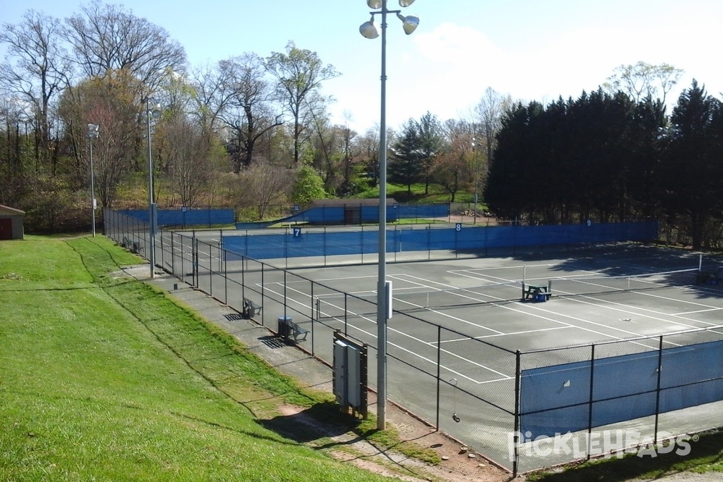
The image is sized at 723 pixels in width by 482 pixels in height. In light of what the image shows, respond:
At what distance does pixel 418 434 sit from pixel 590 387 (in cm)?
376

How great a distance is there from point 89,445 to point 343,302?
66.3 ft

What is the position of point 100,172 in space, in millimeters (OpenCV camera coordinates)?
(-26129, -6857, 63094)

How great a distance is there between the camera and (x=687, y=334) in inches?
930

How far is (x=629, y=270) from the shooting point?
42312mm

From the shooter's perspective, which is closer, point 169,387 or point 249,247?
point 169,387

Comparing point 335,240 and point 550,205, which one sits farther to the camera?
point 550,205

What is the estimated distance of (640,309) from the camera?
2878cm

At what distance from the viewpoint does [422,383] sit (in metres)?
17.5

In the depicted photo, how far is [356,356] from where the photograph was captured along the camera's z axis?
569 inches

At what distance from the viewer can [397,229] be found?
212ft

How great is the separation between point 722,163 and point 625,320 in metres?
33.6

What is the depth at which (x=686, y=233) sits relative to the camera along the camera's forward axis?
5766 centimetres

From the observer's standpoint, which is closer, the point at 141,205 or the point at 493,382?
the point at 493,382

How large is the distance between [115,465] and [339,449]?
553 centimetres

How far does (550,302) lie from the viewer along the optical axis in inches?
1201

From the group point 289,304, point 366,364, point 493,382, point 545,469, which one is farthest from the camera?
point 289,304

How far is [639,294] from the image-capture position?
32.9m

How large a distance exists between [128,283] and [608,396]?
25.0 m

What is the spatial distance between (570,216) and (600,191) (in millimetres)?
6590

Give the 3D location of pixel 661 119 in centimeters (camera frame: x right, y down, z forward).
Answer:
(2831, -1144, 5931)

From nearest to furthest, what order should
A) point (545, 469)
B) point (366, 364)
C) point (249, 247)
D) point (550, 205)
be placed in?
point (545, 469), point (366, 364), point (249, 247), point (550, 205)

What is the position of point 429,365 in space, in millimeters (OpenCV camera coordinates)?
(2078, 3782, 19125)
